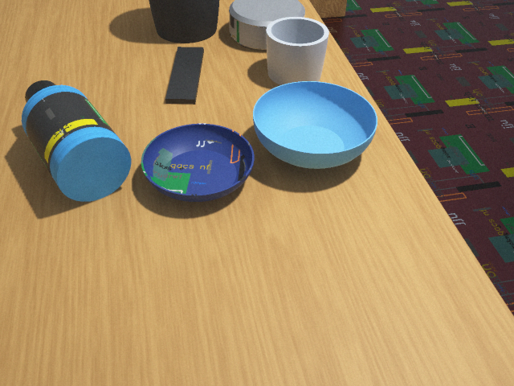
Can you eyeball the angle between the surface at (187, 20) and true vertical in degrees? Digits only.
6
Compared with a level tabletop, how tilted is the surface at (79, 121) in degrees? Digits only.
6
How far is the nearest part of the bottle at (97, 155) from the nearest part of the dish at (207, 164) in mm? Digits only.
8
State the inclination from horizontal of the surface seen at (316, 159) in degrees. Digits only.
82
